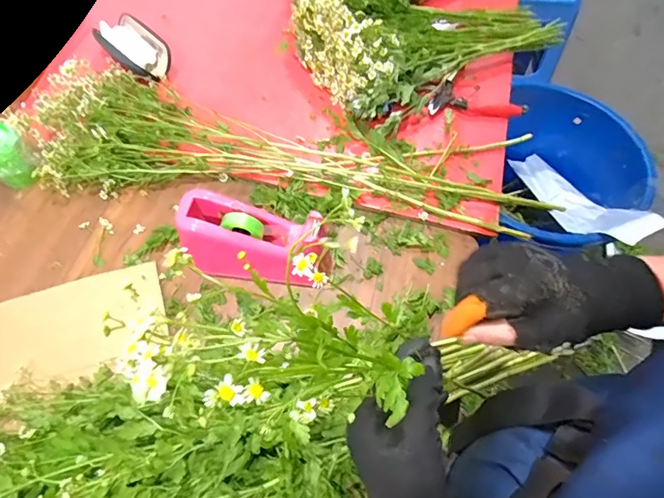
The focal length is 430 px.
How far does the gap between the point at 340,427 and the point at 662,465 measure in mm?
350

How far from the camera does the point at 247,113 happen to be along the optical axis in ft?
2.615

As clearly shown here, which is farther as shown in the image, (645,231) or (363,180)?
(645,231)

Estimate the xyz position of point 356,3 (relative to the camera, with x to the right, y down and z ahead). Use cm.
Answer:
(4.2, -42.2, 74.4)

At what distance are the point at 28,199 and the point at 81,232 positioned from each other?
114mm

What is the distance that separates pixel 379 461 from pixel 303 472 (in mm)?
171

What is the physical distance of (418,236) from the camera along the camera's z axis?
0.653 meters

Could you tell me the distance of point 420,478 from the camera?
297 millimetres

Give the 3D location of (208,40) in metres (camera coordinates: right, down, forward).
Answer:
(-0.248, -0.417, 0.867)

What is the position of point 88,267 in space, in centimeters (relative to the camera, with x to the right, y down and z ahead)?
(-35.1, 2.6, 62.4)

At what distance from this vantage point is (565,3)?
5.036ft

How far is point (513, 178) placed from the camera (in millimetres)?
1335

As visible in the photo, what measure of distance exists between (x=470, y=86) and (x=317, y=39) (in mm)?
294

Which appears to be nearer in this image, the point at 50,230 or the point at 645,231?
the point at 50,230

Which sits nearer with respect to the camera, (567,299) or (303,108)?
(567,299)

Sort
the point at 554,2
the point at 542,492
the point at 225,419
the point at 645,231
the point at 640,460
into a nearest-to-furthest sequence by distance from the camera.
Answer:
the point at 640,460, the point at 542,492, the point at 225,419, the point at 645,231, the point at 554,2

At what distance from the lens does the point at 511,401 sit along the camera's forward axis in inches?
13.48

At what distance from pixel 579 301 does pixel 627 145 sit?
1.157 meters

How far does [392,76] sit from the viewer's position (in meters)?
0.694

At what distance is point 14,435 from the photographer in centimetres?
49.4

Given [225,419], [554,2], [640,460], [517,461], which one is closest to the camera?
[640,460]

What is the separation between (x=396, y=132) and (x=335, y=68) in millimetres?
152

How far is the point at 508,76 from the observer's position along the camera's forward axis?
0.831 m
